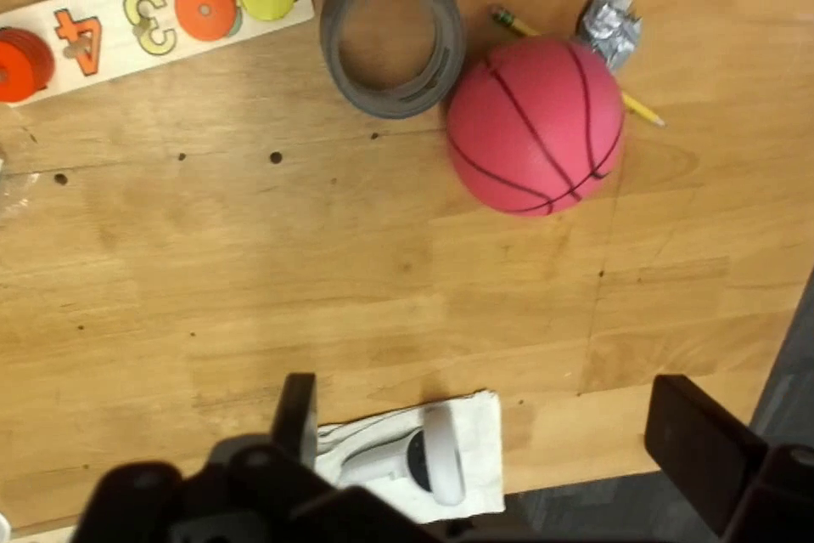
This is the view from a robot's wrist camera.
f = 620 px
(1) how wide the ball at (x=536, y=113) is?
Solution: To grasp the ball at (x=536, y=113), the gripper must open about 0.111 metres.
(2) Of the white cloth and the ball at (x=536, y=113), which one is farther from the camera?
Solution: Measured from the camera, the farther of the ball at (x=536, y=113) and the white cloth is the white cloth.
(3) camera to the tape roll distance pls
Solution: The depth of the tape roll is 0.434 metres.
